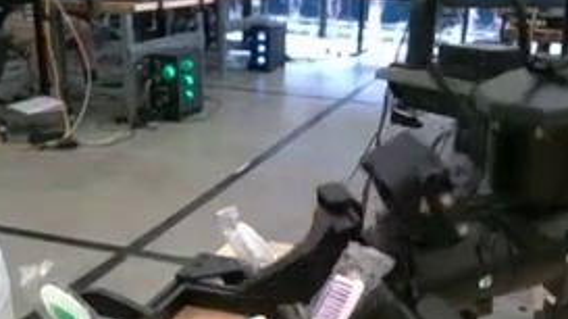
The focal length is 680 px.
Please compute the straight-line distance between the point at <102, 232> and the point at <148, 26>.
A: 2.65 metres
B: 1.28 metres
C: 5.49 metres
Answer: A
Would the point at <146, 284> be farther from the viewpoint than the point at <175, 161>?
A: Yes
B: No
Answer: B
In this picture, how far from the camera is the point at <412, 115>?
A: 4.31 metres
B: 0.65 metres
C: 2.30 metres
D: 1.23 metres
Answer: D
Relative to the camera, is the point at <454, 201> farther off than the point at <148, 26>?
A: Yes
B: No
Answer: B
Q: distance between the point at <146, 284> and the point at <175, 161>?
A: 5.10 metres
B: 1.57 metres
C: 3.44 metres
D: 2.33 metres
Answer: B
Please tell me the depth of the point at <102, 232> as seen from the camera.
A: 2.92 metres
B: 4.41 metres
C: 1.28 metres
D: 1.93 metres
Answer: A
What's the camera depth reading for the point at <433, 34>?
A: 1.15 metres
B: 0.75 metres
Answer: A
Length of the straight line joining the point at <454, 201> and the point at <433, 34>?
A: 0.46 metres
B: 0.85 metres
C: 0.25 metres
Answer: B
